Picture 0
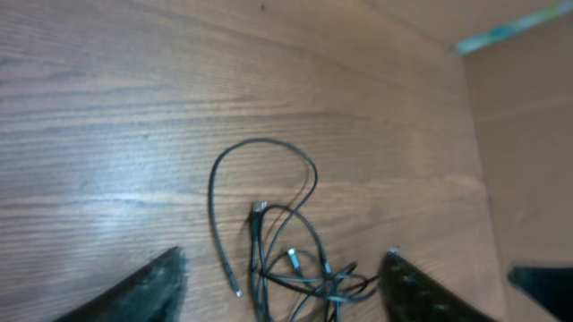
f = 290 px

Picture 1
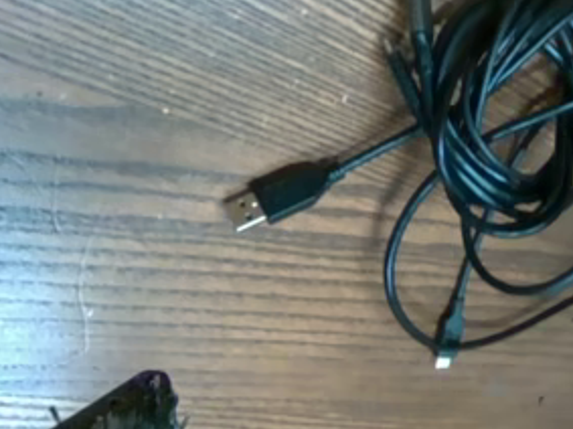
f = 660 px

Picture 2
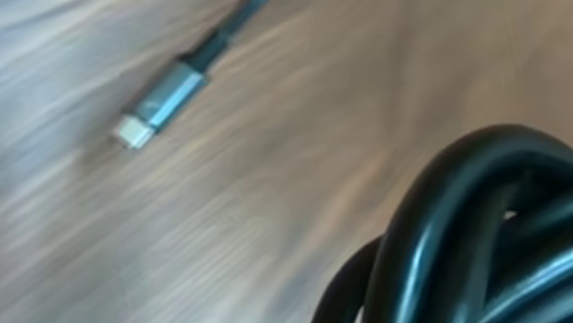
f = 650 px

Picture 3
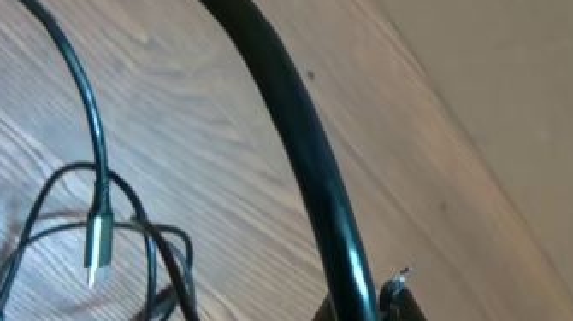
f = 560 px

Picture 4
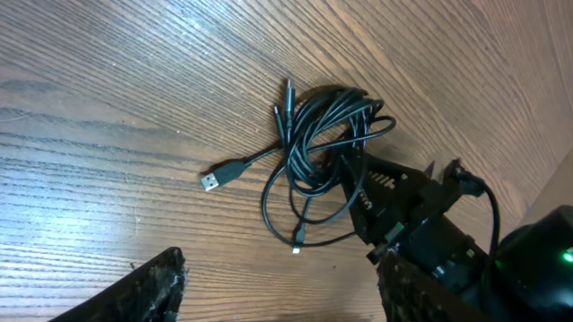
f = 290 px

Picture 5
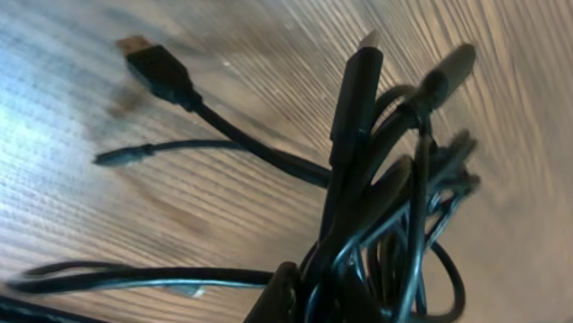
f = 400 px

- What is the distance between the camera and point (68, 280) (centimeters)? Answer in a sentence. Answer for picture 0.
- The camera is 25 centimeters from point (68, 280).
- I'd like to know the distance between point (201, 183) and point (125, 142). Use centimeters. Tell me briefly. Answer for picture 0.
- ~9 centimeters
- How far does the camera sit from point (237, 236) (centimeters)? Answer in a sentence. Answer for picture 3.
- The depth is 54 centimeters.
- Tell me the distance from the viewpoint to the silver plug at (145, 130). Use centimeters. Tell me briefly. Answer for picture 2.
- Roughly 25 centimeters from the viewpoint.
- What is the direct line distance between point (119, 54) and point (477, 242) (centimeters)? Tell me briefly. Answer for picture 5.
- Approximately 42 centimeters.
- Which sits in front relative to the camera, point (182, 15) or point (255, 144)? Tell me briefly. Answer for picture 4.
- Point (182, 15), I think.
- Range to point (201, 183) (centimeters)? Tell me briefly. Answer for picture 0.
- 33 centimeters, roughly.
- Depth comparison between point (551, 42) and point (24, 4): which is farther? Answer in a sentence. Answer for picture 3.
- That would be point (551, 42).
